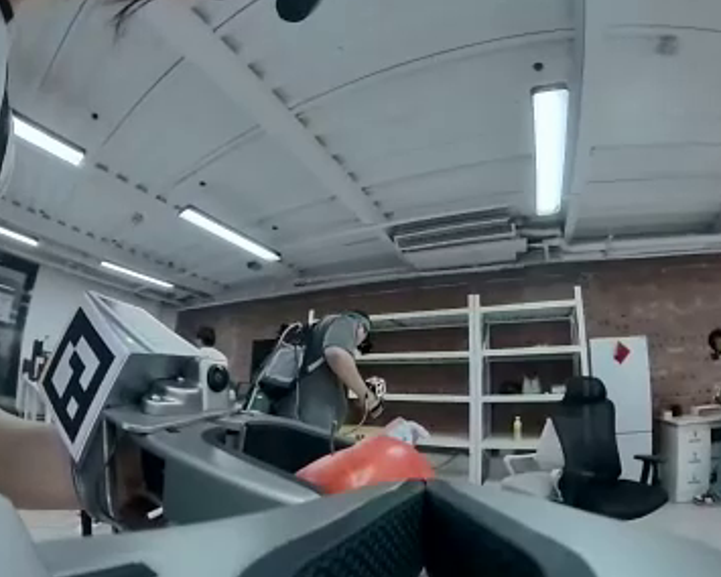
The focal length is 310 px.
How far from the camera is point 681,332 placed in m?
1.934

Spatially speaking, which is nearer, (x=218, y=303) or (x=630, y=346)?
(x=630, y=346)

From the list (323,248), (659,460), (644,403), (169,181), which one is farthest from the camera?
(323,248)

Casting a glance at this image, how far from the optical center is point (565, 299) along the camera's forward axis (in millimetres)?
2651

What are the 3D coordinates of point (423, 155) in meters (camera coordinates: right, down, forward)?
(0.437, -0.998, 2.187)

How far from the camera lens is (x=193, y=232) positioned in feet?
11.690

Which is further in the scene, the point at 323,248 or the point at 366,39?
the point at 323,248

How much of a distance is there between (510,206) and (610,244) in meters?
1.035

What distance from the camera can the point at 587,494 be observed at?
1097 mm

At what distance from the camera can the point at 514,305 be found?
2383 millimetres

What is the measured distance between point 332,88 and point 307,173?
0.855 meters

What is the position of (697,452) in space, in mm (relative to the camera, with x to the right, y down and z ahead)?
(2519, 1217, 1257)

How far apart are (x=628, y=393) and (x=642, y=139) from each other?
6.379 ft

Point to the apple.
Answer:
[368, 464]

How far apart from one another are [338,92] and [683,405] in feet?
12.434

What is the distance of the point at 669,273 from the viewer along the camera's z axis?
7.072ft

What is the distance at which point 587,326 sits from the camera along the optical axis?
245.6 centimetres

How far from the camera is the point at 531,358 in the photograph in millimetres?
2595
